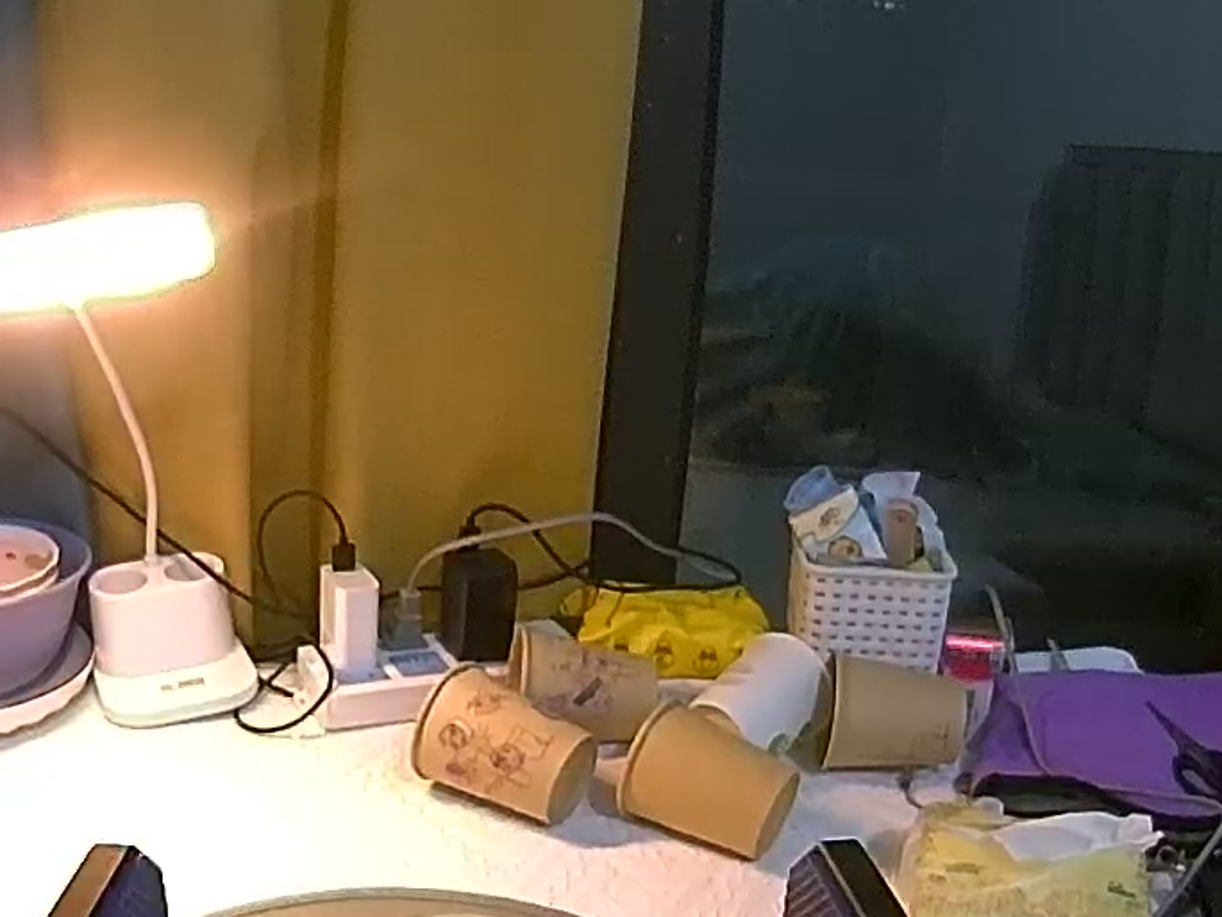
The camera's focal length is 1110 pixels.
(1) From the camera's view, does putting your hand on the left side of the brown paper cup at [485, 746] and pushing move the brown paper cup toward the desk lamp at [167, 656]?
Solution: No.
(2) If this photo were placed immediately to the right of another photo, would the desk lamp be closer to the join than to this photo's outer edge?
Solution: Yes.
